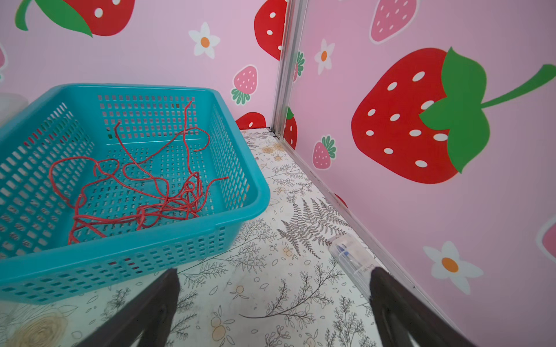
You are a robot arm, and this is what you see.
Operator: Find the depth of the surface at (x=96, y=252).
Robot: 13.3 centimeters
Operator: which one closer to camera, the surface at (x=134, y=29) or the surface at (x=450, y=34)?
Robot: the surface at (x=450, y=34)
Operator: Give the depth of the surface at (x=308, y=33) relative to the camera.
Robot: 44.6 centimeters
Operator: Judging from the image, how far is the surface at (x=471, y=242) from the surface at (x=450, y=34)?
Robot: 23.6 centimeters
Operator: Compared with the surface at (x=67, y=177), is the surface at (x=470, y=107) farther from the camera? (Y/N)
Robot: N
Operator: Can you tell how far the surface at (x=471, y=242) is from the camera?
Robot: 24.1 centimeters
